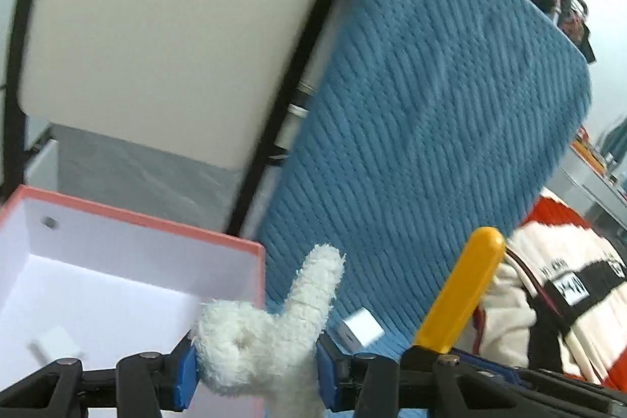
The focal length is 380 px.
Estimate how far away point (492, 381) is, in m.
0.082
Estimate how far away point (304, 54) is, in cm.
34.9
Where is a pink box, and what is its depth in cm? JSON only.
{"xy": [138, 228], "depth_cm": 43.2}
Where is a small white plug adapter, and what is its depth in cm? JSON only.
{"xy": [58, 343], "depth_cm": 36.9}
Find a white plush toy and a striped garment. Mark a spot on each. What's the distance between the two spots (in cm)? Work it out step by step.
White plush toy: at (267, 332), depth: about 14.0 cm
Striped garment: at (561, 296), depth: about 47.1 cm
Difference in the image plane: about 48.7 cm
Depth difference = 47.1 - 14.0 = 33.1 cm
Distance = sqrt(difference in the image plane^2 + depth difference^2) = sqrt(48.7^2 + 33.1^2) = 58.9 cm
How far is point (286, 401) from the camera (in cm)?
12.8
